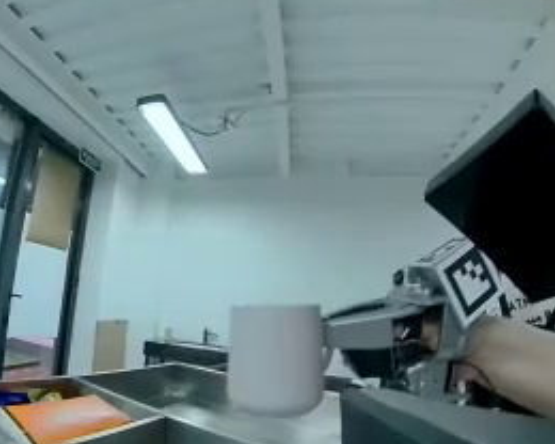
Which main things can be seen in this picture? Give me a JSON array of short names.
["mug", "gripper", "black and white square marker", "person's arm", "ceiling light", "door", "faucet", "orange flat item", "metal sink or tray", "wall", "ceiling"]
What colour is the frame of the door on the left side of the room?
Black or dark grey
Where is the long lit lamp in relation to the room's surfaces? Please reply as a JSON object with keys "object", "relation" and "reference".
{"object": "lamp", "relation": "on", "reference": "ceiling"}
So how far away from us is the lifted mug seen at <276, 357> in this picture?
Estimated at 0.26 m.
